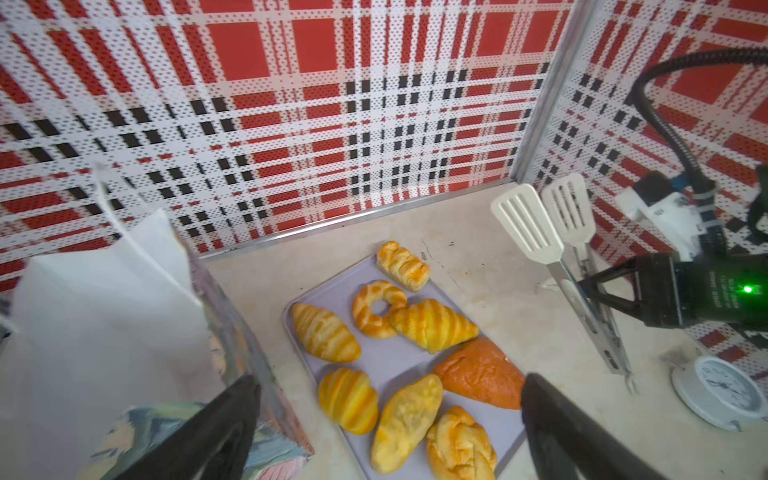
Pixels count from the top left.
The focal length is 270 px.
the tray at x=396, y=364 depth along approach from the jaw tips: 24 centimeters
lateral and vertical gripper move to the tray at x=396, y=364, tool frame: 1 centimeter to the right, 28 centimeters down
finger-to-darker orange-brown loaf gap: 35 centimeters
